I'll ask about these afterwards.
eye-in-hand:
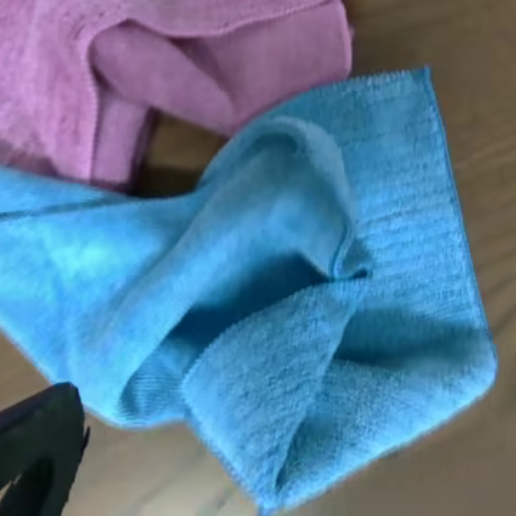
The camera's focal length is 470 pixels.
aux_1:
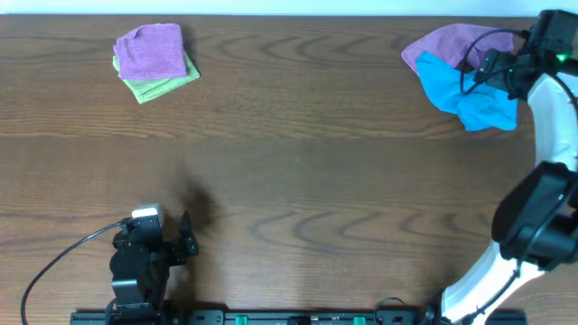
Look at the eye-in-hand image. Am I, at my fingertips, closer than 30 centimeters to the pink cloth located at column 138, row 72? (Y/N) Y.
